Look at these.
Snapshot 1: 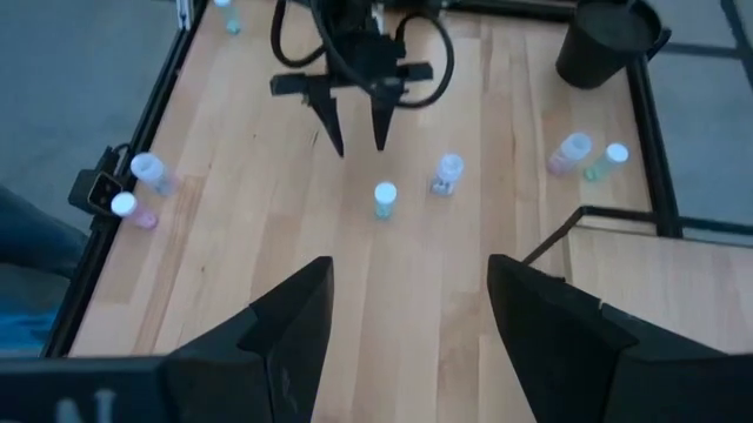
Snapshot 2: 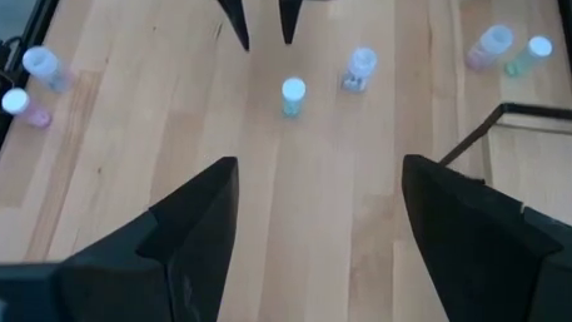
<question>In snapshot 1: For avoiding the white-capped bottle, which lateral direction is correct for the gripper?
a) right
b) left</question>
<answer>a</answer>
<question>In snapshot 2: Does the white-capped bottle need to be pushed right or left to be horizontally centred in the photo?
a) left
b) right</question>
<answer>b</answer>
